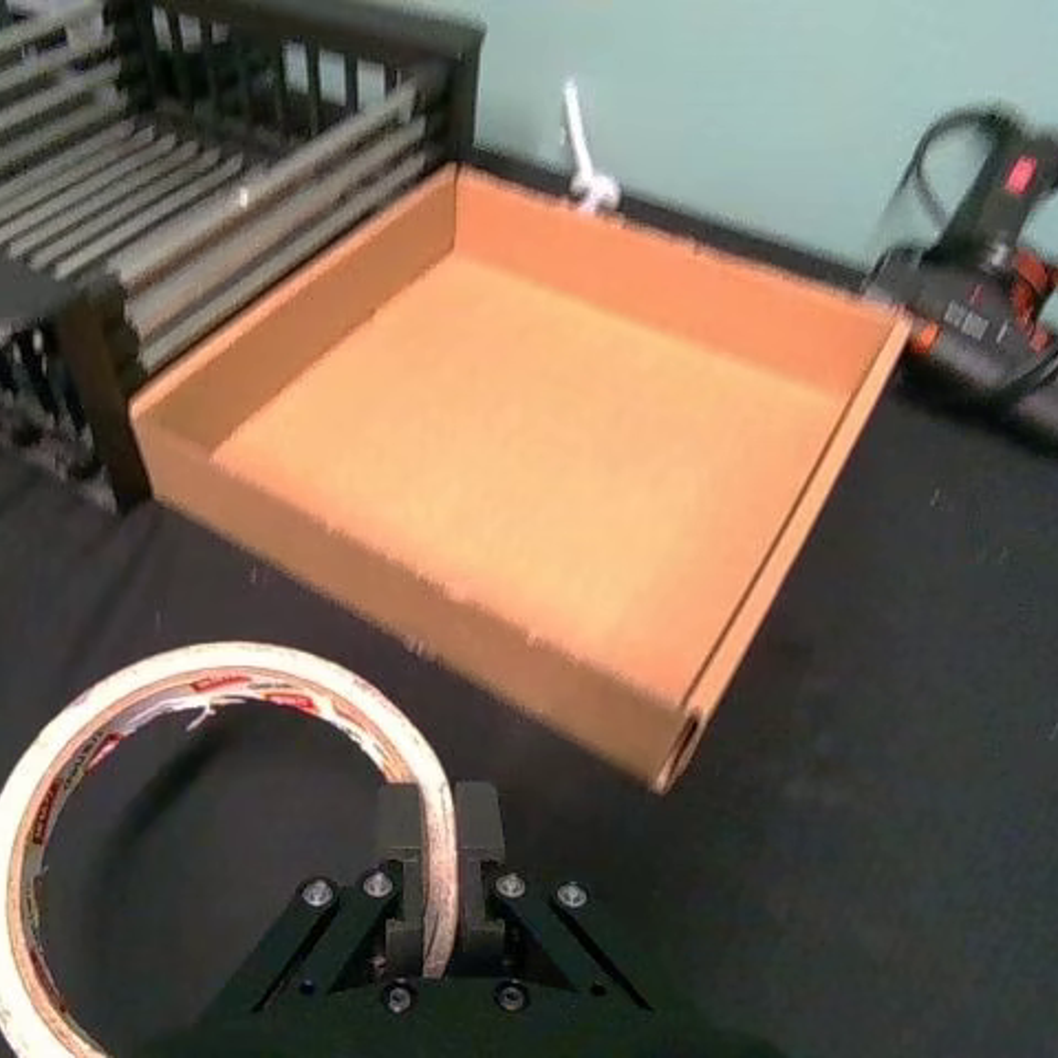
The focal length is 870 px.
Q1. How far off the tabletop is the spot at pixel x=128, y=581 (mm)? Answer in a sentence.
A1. It's 0 mm up.

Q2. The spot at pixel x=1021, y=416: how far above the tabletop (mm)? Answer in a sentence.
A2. It's 16 mm up.

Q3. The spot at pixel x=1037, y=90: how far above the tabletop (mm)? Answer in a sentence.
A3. Its height is 83 mm.

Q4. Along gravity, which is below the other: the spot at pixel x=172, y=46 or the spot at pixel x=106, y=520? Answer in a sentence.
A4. It's the spot at pixel x=106, y=520.

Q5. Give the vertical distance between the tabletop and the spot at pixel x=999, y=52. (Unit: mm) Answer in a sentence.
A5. Its height is 93 mm.

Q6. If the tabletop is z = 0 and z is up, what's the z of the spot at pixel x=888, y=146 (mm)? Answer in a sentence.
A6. Its height is 51 mm.

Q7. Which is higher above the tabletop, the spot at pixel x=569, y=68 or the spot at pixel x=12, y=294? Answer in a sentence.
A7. The spot at pixel x=12, y=294 is higher.

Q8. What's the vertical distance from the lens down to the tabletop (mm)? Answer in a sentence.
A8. It's 223 mm up.

